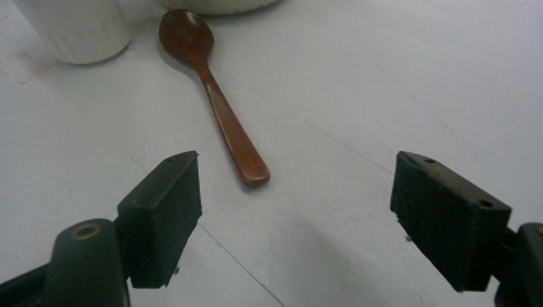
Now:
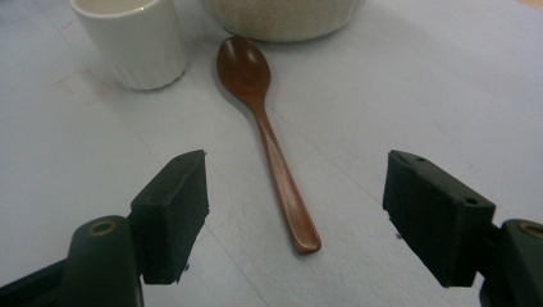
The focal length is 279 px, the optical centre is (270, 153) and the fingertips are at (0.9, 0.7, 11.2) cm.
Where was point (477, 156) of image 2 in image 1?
[419, 89]
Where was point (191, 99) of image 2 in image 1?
[136, 69]
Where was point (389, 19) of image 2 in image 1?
out of view
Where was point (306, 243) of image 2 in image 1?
[253, 175]
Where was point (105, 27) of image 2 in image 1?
out of view
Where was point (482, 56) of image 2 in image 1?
[414, 13]
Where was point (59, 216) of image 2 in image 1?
out of view
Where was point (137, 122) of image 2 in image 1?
[77, 93]
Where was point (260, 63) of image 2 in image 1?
[201, 27]
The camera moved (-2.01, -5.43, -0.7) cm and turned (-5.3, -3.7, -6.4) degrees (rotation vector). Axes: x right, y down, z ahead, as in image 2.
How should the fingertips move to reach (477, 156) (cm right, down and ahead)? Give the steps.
Same point in image 1: (419, 89)
Lens distortion: small
Without the rotation = (419, 89) rotated by (5.3, 3.7, 6.4) degrees = (455, 77)
Parallax in y = 77 − 156 = -79 px
Pixels from centre = 77 − 153 = -76 px
Depth = (focal length × move down − pixels from centre × move ahead) ÷ parallax = (279 × (-5.43) − (-76) × (-0.7)) ÷ (-79) = (-1514.97 − 53.2) ÷ (-79) = -1568.17 ÷ (-79) = 19.9 cm
Right of the camera = (x − centre x) × depth ÷ focal length = (477 − 270) × 19.9 ÷ 279 = 14.8 cm
Down from the camera = (y − centre y) × depth ÷ focal length = (156 − 153) × 19.9 ÷ 279 = 0.2 cm
Offset = (right, down, depth) − fingertips = (14.8, 0.2, 19.9) − (0.9, 0.7, 11.2) = (13.9, -0.5, 8.7) cm
Would the fingertips close on that exact spot? no
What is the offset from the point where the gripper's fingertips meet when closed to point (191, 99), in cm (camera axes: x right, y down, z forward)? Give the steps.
Same point in image 1: (136, 69)
Lens distortion: small
Without the rotation = (136, 69) rotated by (5.3, 3.7, 6.4) degrees = (165, 29)
Parallax in y = 29 − 99 = -70 px
Pixels from centre = 29 − 153 = -124 px
Depth = (focal length × move down − pixels from centre × move ahead) ÷ parallax = (279 × (-5.43) − (-124) × (-0.7)) ÷ (-70) = (-1514.97 − 86.8) ÷ (-70) = -1601.77 ÷ (-70) = 22.9 cm
Right of the camera = (x − centre x) × depth ÷ focal length = (191 − 270) × 22.9 ÷ 279 = -6.5 cm
Down from the camera = (y − centre y) × depth ÷ focal length = (99 − 153) × 22.9 ÷ 279 = -4.4 cm
Offset = (right, down, depth) − fingertips = (-6.5, -4.4, 22.9) − (0.9, 0.7, 11.2) = (-7.4, -5.1, 11.7) cm
Would the fingertips close on that exact spot? no
